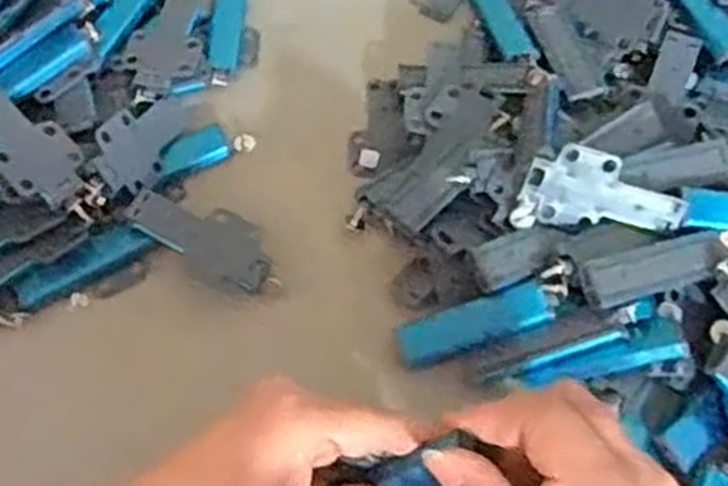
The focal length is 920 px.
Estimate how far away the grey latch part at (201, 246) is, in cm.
49.1
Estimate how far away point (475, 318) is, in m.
0.45
